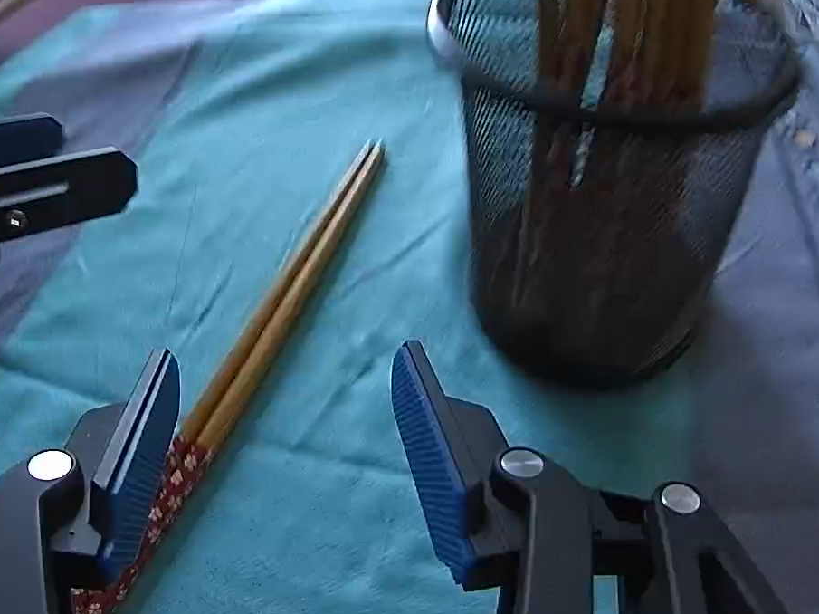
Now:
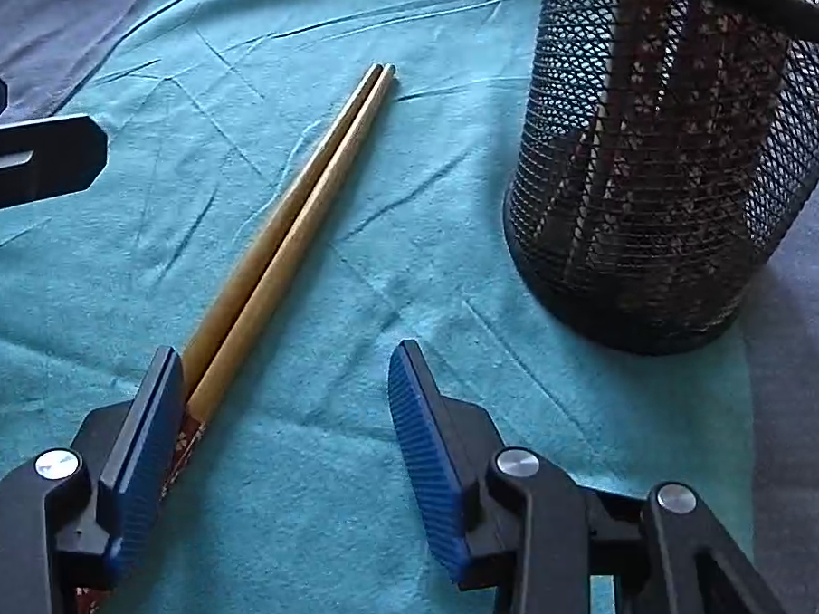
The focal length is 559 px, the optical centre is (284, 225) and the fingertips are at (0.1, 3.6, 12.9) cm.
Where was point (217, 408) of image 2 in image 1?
[225, 439]
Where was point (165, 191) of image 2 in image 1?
[192, 265]
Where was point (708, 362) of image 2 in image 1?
[648, 396]
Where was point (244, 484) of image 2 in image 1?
[243, 498]
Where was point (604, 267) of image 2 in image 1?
[535, 319]
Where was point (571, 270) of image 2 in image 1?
[512, 322]
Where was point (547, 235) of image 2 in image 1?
[495, 292]
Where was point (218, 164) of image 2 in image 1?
[236, 241]
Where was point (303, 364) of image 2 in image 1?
[294, 404]
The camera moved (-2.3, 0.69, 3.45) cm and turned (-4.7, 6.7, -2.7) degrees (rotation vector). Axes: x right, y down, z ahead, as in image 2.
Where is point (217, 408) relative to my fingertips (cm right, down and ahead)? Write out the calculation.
Match in image 1: (225, 439)
Lens distortion: small
Corrected for the turn = (225, 439) rotated by (4.7, -6.7, 2.7) degrees = (151, 387)
Parallax in x = 151 - 217 = -66 px
Pixels from centre = 151 - 284 = -133 px
Depth = (focal length · move right - pixels from centre · move ahead) / parallax = (559 · (-2.3) - (-133) · 3.45) / (-66) = (-1285.7 - (-458.85)) / (-66) = -826.85 / (-66) = 12.5 cm
Right of the camera ≈ -1.6 cm
Down from the camera ≈ 4.3 cm
From the fingertips = (right, down, depth) - fingertips = (-1.6, 4.3, 12.5) - (0.1, 3.6, 12.9) = (-1.7, 0.7, -0.4) cm
Between the fingers? yes
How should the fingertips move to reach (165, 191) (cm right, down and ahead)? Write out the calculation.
Match in image 1: (192, 265)
Lens distortion: small
Corrected for the turn = (192, 265) rotated by (4.7, -6.7, 2.7) degrees = (123, 213)
Parallax in x = 123 - 165 = -42 px
Pixels from centre = 123 - 284 = -161 px
Depth = (focal length · move right - pixels from centre · move ahead) / parallax = (559 · (-2.3) - (-161) · 3.45) / (-42) = (-1285.7 - (-555.45)) / (-42) = -730.25 / (-42) = 17.4 cm
Right of the camera = (x - centre x) · depth / focal length = (165 - 284) · 17.4 / 559 = -3.7 cm
Down from the camera = (y - centre y) · depth / focal length = (191 - 225) · 17.4 / 559 = -1.1 cm
From the fingertips = (right, down, depth) - fingertips = (-3.7, -1.1, 17.4) - (0.1, 3.6, 12.9) = (-3.8, -4.7, 4.5) cm
Between the fingers? no
